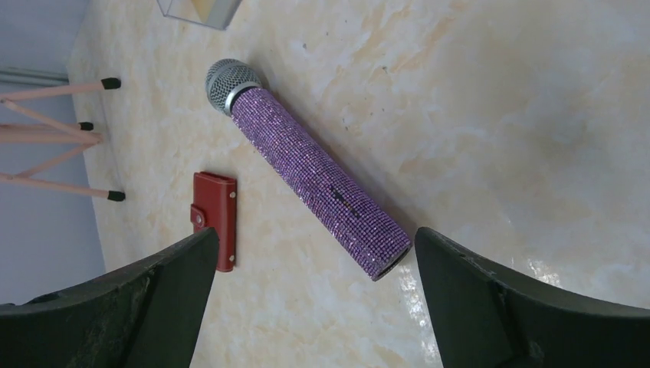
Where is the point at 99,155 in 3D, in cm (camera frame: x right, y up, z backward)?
(-47.7, 6.6, -69.3)

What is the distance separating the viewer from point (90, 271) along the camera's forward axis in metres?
0.773

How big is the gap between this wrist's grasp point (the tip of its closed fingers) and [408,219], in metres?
0.102

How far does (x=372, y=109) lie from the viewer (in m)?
0.241

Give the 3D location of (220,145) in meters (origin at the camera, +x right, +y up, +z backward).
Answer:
(-0.120, 0.047, -0.379)

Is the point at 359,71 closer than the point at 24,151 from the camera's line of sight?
Yes

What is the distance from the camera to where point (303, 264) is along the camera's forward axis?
1.002 ft

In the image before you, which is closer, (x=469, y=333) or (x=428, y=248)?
(x=469, y=333)

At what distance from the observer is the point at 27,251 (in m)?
0.698

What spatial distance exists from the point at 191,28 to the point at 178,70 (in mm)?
57

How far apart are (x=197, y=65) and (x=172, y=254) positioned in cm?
35.3

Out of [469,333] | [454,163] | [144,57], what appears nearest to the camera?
[469,333]

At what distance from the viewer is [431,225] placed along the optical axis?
22.0cm

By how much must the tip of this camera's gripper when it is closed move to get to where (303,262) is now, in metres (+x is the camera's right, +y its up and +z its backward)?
(-0.016, -0.050, -0.156)

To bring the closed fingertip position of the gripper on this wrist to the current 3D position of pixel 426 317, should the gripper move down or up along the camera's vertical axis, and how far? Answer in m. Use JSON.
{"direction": "down", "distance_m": 0.070}

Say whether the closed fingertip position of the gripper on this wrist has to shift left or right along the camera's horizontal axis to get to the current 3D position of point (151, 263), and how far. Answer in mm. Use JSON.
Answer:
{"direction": "left", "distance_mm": 47}

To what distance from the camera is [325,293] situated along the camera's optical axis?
0.290 meters

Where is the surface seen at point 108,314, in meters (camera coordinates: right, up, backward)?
(-0.047, -0.028, -0.071)

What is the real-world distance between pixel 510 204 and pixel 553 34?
91mm

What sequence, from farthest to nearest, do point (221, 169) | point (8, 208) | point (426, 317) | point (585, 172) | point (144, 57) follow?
point (8, 208)
point (144, 57)
point (221, 169)
point (426, 317)
point (585, 172)

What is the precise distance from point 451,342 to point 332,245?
0.176 metres

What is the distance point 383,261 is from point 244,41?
25.9 centimetres

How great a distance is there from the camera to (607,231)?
160 mm

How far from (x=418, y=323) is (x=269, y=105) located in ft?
0.655

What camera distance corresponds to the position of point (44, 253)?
0.715 meters

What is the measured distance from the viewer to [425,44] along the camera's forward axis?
0.211 metres

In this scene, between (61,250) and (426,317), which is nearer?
(426,317)
